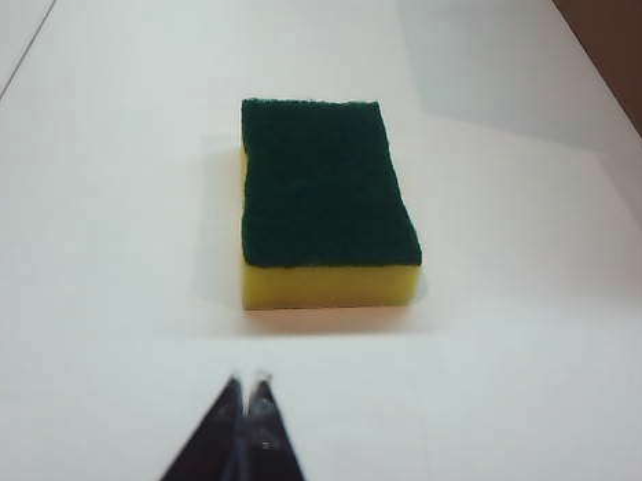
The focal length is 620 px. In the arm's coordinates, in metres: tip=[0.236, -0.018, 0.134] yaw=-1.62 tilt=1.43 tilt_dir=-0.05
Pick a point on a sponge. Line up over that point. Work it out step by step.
Sponge: pixel (327, 232)
Spot straight below the gripper: below the image
Gap right in the image ≈ 0.019 m
Gap up in the image ≈ 0.124 m
Image right, in the arm's axes = (cos(yaw), sin(yaw)) = (cos(-1.62), sin(-1.62)) = (-0.049, -0.999)
Image up, in the arm's axes = (-sin(yaw), cos(yaw)) = (0.999, -0.049)
Move = gap right × image right + gap up × image up = 0.019 × (-0.049, -0.999) + 0.124 × (0.999, -0.049) = (0.123, -0.025) m
Goal = tip + move = (0.236, -0.018) + (0.123, -0.025) = (0.359, -0.043) m
Distance to move = √(0.123² + (-0.025)²) = 0.126 m
Already lined up (within 0.02 m)? 0.126 ≥ 0.02, so no
